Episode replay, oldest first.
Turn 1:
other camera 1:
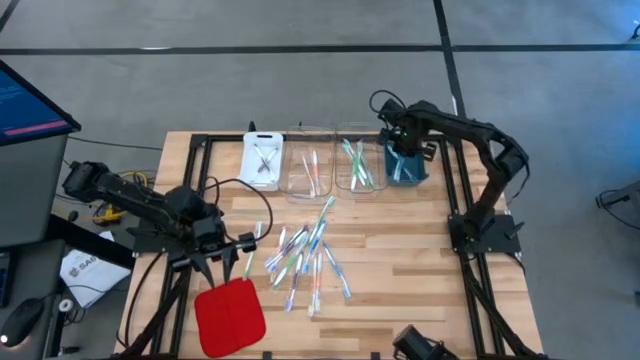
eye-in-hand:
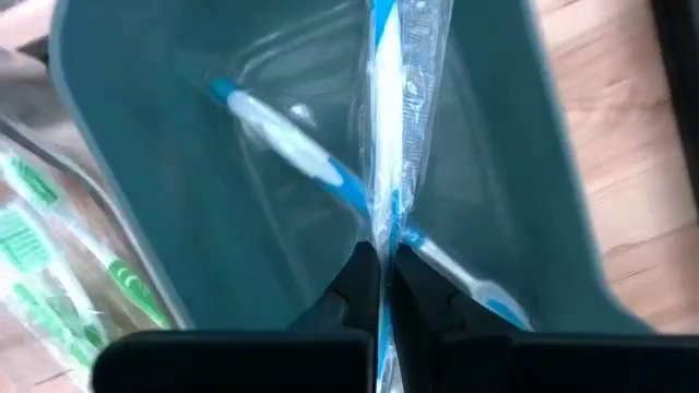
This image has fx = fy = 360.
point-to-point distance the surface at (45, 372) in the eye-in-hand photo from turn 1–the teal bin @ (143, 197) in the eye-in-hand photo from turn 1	16.5 cm
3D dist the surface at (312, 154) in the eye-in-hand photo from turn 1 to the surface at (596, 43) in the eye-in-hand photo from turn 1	14.2 cm
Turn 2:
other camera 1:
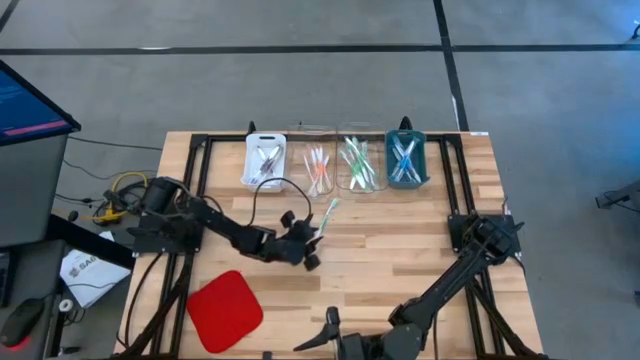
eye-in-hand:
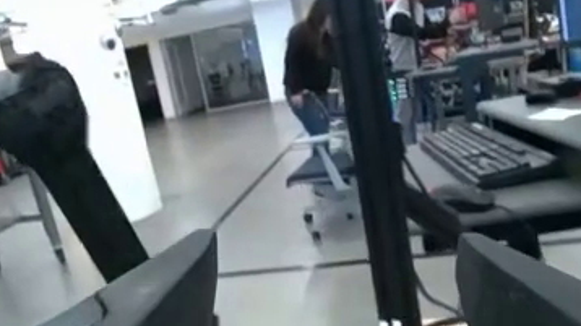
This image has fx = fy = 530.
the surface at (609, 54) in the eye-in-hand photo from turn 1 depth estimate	16.5 cm
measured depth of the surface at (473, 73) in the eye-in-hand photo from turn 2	319.0 cm
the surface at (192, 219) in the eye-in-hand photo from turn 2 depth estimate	416.0 cm
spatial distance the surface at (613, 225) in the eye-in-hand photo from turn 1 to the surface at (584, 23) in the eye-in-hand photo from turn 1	10.2 cm
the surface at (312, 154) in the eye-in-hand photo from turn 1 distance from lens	15.9 cm
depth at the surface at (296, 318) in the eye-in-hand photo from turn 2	243.0 cm
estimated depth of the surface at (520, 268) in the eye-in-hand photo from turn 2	8.6 cm
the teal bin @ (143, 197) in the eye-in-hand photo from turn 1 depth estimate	11.1 cm
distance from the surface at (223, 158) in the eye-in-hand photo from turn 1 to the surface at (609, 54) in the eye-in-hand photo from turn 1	18.6 cm
